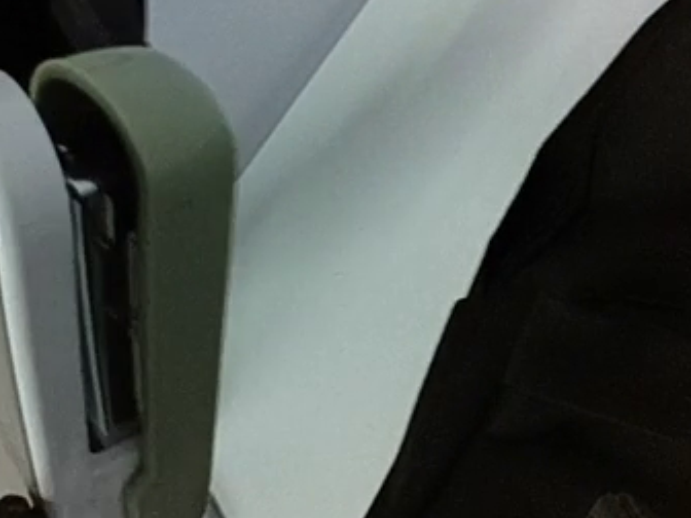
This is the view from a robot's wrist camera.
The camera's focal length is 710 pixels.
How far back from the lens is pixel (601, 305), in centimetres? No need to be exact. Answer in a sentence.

Pixel (601, 305) appears at a camera distance of 27 cm.

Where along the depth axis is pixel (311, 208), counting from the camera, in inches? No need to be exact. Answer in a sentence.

Pixel (311, 208) is at a depth of 21 in.

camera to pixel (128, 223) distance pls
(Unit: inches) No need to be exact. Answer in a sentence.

From the viewpoint of this photo, pixel (128, 223) is 4 in away.

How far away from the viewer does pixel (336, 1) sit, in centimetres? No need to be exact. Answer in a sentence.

The camera is separated from pixel (336, 1) by 61 cm.

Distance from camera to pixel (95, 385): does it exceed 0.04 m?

yes

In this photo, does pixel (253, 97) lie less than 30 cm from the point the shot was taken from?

no

